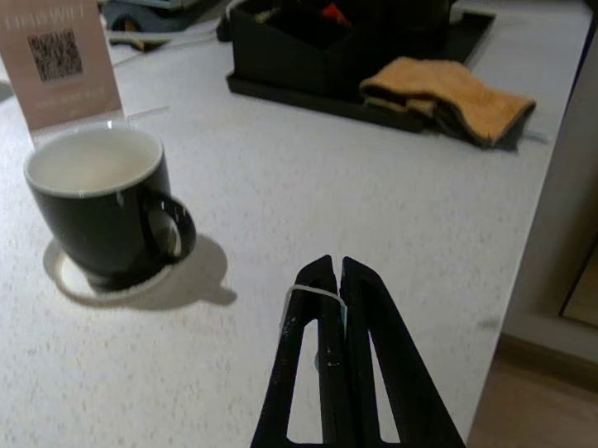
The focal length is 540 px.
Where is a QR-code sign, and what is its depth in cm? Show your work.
Location: (56, 56)
Edge pixels: (35, 60), (77, 49)
Apparent size = sqrt((77 - 35)^2 + (60 - 49)^2) = 43 px
Real size ≈ 4.1 cm
Depth = focal length * real size / apparent size = 540 * 4.1 / 43 = 51.5 cm
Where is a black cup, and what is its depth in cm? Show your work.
Location: (97, 174)
Edge pixels: (79, 131), (147, 278)
Apparent size = sqrt((147 - 79)^2 + (278 - 131)^2) = 162 px
Real size ≈ 11.5 cm
Depth = focal length * real size / apparent size = 540 * 11.5 / 162 = 38.3 cm
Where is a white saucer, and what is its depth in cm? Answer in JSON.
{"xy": [64, 271], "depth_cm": 42.0}
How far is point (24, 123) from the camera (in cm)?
58.7
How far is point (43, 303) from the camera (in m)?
0.40
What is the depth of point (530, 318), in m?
1.24
